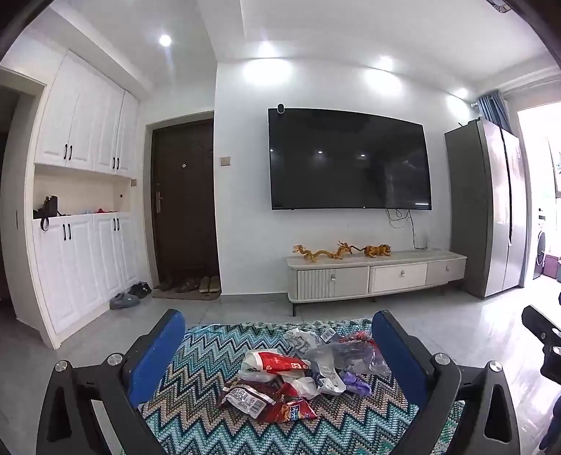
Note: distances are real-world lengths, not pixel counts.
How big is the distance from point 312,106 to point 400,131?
0.862 metres

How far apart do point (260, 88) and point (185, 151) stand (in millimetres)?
1187

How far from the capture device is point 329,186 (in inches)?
70.90

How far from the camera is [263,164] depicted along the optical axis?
183.5cm

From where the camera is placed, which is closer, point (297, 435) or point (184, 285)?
point (297, 435)

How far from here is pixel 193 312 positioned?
1.719m

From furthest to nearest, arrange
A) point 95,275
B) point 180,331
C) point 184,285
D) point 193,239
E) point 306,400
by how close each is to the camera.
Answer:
point 193,239 → point 184,285 → point 95,275 → point 306,400 → point 180,331

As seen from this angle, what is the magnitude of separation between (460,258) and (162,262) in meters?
3.342

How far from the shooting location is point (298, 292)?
162.1cm

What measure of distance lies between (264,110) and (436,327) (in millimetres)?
2222

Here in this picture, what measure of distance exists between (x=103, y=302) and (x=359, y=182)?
2.575 meters

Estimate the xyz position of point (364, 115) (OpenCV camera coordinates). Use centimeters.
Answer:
(75.5, -104.1, 176.5)

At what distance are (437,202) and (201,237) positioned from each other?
2.619 m

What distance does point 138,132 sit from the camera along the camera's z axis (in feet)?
7.041

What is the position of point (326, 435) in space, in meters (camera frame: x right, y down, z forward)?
(0.075, 0.326, 0.234)

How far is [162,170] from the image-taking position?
242.1cm

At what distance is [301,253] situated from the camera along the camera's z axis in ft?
5.787

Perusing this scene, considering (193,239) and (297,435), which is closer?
(297,435)

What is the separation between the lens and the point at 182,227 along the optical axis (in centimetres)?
246.3

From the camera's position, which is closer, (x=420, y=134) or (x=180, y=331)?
(x=180, y=331)

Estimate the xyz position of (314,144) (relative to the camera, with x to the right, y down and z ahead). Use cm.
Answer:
(27.8, -69.6, 176.5)

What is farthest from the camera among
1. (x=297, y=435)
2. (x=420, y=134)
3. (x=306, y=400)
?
(x=420, y=134)

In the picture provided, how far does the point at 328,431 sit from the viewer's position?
24.1 cm
